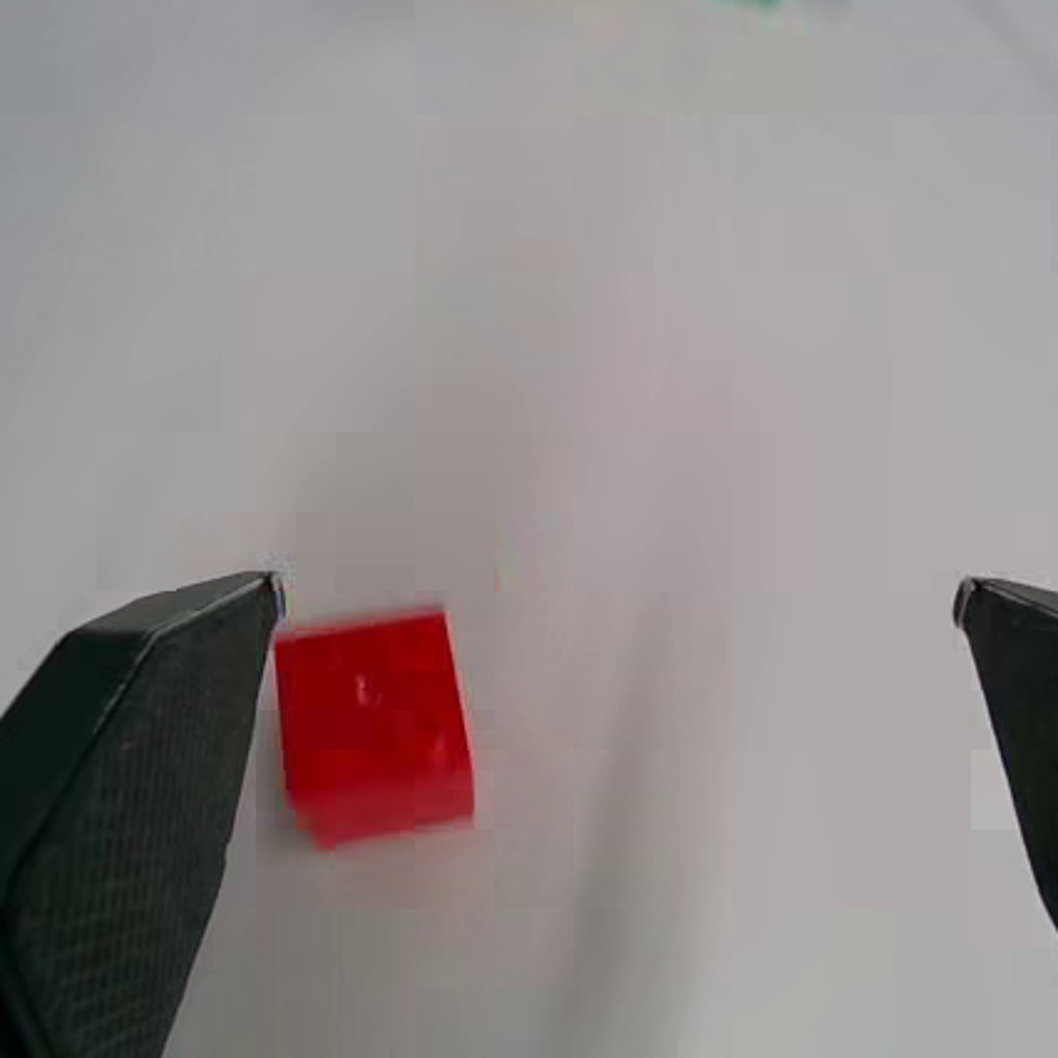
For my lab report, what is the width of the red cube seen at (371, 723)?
2.9 centimeters
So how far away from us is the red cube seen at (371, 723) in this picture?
15.6 centimeters
